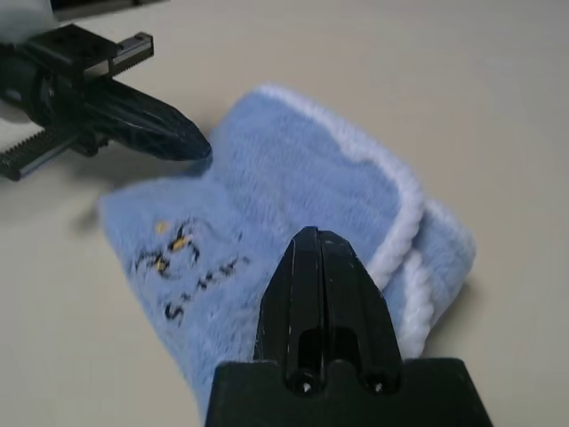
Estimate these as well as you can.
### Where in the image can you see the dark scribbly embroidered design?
<179, 250>

